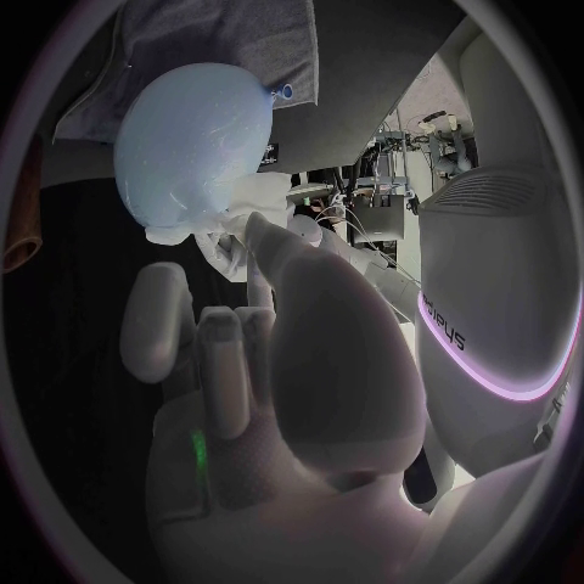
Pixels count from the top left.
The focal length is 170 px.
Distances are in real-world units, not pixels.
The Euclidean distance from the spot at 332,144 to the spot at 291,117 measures 7.7 in.
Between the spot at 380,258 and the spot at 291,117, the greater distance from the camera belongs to the spot at 380,258.
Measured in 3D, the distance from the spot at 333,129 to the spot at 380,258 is 13.9 in.
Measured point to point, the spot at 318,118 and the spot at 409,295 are 17.7 in apart.
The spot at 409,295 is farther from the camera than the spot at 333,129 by 3.3 in.
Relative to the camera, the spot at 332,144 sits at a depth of 15.9 in.
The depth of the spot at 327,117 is 10.9 in.
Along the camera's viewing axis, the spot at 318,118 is 11.0 in out.
